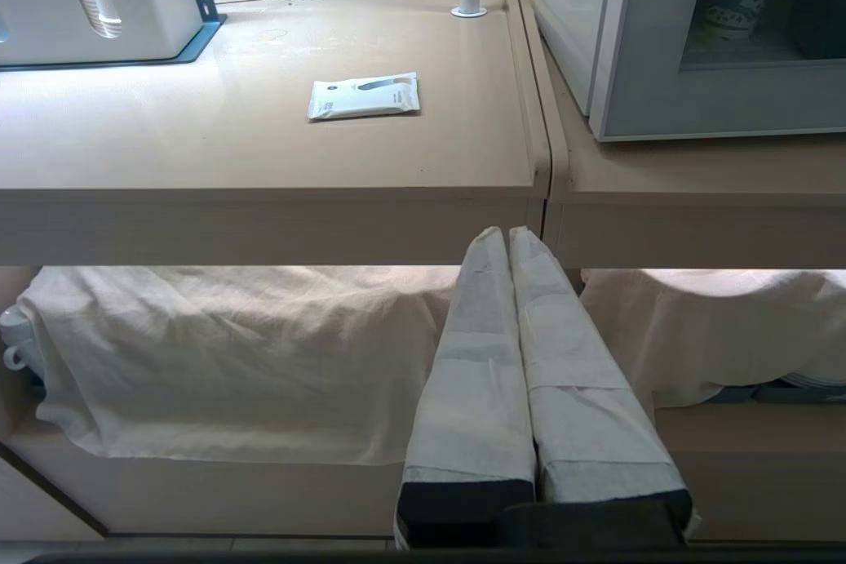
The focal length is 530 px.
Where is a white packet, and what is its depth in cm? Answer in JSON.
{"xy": [360, 97], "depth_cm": 61.1}
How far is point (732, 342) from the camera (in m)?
0.785
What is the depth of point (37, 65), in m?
0.710
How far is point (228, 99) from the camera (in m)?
0.628
